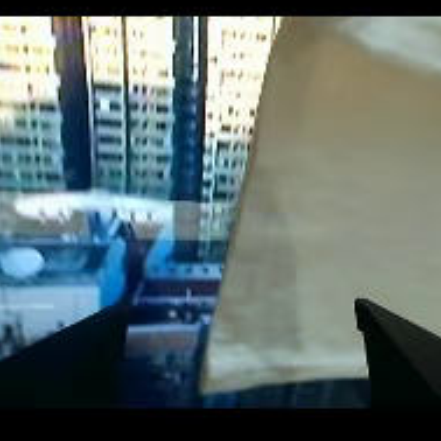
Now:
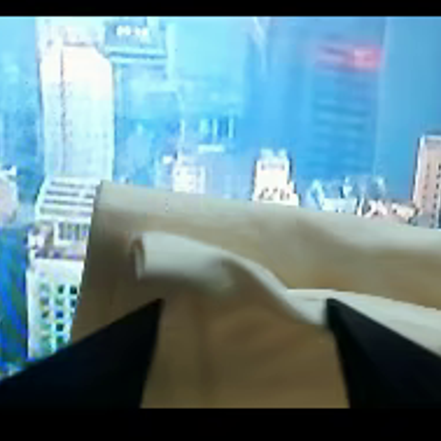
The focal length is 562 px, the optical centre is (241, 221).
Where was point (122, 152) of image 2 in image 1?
out of view
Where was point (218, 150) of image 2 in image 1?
out of view
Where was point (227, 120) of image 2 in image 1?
out of view
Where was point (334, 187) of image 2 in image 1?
out of view
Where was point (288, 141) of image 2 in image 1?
out of view
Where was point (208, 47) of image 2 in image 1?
out of view
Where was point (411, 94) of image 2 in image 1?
out of view
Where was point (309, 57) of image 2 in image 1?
out of view
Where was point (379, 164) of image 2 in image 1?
out of view
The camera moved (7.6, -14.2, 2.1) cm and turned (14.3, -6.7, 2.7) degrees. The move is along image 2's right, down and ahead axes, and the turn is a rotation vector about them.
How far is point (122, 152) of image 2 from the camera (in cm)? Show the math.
Same point in image 1: out of view, so can't triangulate
Depth by eye ~ 19.1 cm
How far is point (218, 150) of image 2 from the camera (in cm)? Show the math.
Same point in image 1: out of view, so can't triangulate
Depth by eye ~ 19.6 cm
